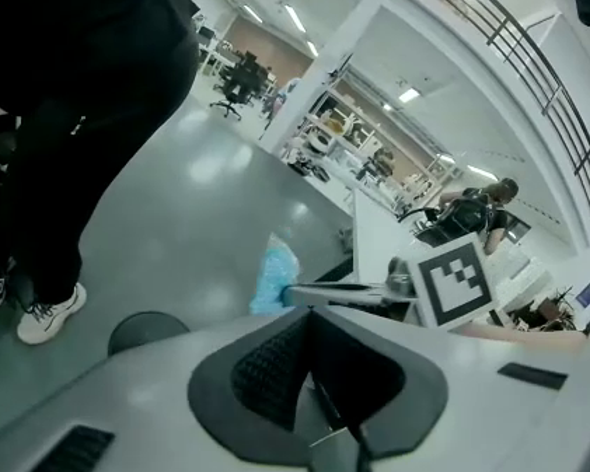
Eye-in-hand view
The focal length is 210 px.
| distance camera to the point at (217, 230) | 4.2 ft |
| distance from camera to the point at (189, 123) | 6.6 ft |
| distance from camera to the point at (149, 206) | 3.5 ft |
